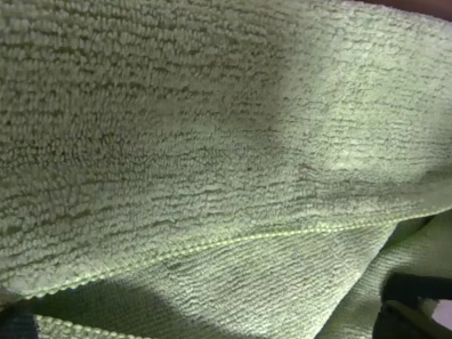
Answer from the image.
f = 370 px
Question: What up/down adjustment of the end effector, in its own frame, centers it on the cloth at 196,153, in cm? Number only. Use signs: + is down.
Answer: -3.1

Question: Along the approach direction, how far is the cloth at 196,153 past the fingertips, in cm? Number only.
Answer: 3.9

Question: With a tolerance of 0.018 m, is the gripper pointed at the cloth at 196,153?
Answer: no

